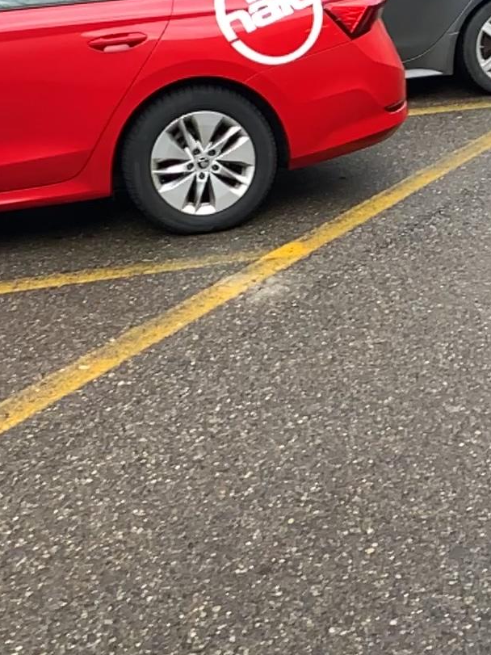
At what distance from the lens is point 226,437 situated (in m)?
3.59

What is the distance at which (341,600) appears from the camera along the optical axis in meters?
2.80

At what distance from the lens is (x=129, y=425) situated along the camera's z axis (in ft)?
12.2

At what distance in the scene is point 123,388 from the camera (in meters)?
3.95

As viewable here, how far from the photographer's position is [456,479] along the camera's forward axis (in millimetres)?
3251

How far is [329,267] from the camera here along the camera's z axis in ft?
15.9
